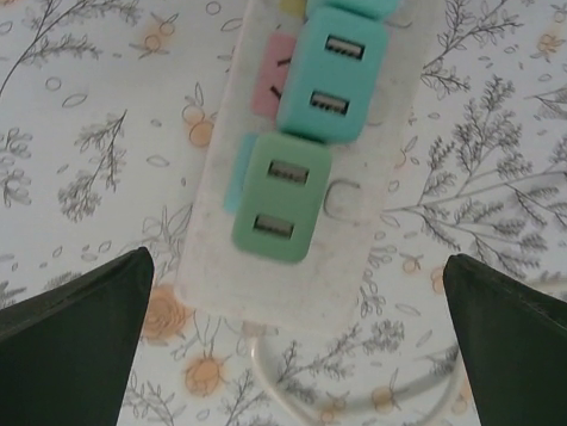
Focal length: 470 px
Operator: Current distance from fingertips to the white strip at (360,246)?
[A] 16.4 centimeters
[B] 6.0 centimeters
[C] 27.1 centimeters
[D] 9.9 centimeters
Robot: [B] 6.0 centimeters
Operator: how far is the green plug at (282,202) away from the gripper tips
[A] 2.0 centimeters
[B] 0.9 centimeters
[C] 4.3 centimeters
Robot: [A] 2.0 centimeters
